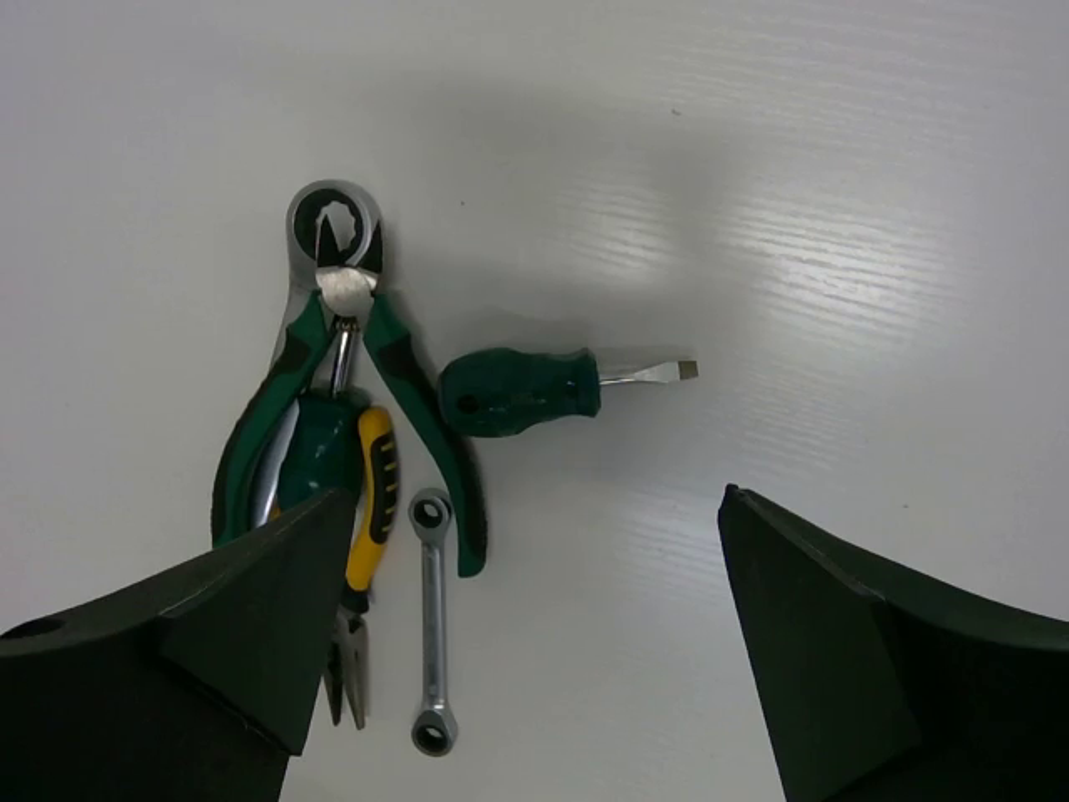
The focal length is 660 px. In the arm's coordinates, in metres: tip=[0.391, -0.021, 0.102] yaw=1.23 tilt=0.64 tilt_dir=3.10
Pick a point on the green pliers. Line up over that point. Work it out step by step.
Green pliers: at (428, 415)
Where the gripper would land: (591, 406)
Gap right in the picture ≈ -0.064 m
Gap up in the picture ≈ -0.008 m
Picture right, in the arm's axes = (cos(yaw), sin(yaw)) = (cos(1.23), sin(1.23)) = (0.334, 0.942)
Picture up, in the arm's axes = (-sin(yaw), cos(yaw)) = (-0.942, 0.334)
Move = gap right × picture right + gap up × picture up = -0.064 × (0.334, 0.942) + (-0.008) × (-0.942, 0.334) = (-0.014, -0.063) m
Target = tip + move = (0.391, -0.021) + (-0.014, -0.063) = (0.377, -0.084) m
Distance to move = √((-0.014)² + (-0.063)²) = 0.065 m
Already lined up (within 0.02 m)? 0.065 ≥ 0.02, so no
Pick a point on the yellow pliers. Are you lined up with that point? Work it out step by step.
Yellow pliers: at (371, 503)
Where the gripper would land: (591, 406)
Gap right in the picture ≈ -0.093 m
Gap up in the picture ≈ -0.049 m
Picture right, in the arm's axes = (cos(yaw), sin(yaw)) = (cos(1.23), sin(1.23)) = (0.334, 0.942)
Picture up, in the arm's axes = (-sin(yaw), cos(yaw)) = (-0.942, 0.334)
Move = gap right × picture right + gap up × picture up = -0.093 × (0.334, 0.942) + (-0.049) × (-0.942, 0.334) = (0.015, -0.104) m
Target = tip + move = (0.391, -0.021) + (0.015, -0.104) = (0.406, -0.125) m
Distance to move = √(0.015² + (-0.104)²) = 0.105 m
Lined up (within 0.02 m)? 0.105 ≥ 0.02, so no
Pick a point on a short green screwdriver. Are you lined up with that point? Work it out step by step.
Short green screwdriver: at (520, 393)
Where the gripper would land: (591, 406)
Gap right in the picture ≈ -0.025 m
Gap up in the picture ≈ 0.005 m
Picture right, in the arm's axes = (cos(yaw), sin(yaw)) = (cos(1.23), sin(1.23)) = (0.334, 0.942)
Picture up, in the arm's axes = (-sin(yaw), cos(yaw)) = (-0.942, 0.334)
Move = gap right × picture right + gap up × picture up = -0.025 × (0.334, 0.942) + 0.005 × (-0.942, 0.334) = (-0.013, -0.022) m
Target = tip + move = (0.391, -0.021) + (-0.013, -0.022) = (0.378, -0.043) m
Distance to move = √((-0.013)² + (-0.022)²) = 0.026 m
Lined up (within 0.02 m)? 0.026 ≥ 0.02, so no
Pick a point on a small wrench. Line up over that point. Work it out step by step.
Small wrench: at (431, 620)
Where the gripper would land: (591, 406)
Gap right in the picture ≈ -0.074 m
Gap up in the picture ≈ -0.109 m
Picture right, in the arm's axes = (cos(yaw), sin(yaw)) = (cos(1.23), sin(1.23)) = (0.334, 0.942)
Picture up, in the arm's axes = (-sin(yaw), cos(yaw)) = (-0.942, 0.334)
Move = gap right × picture right + gap up × picture up = -0.074 × (0.334, 0.942) + (-0.109) × (-0.942, 0.334) = (0.078, -0.106) m
Target = tip + move = (0.391, -0.021) + (0.078, -0.106) = (0.469, -0.127) m
Distance to move = √(0.078² + (-0.106)²) = 0.132 m
Already lined up (within 0.02 m)? 0.132 ≥ 0.02, so no
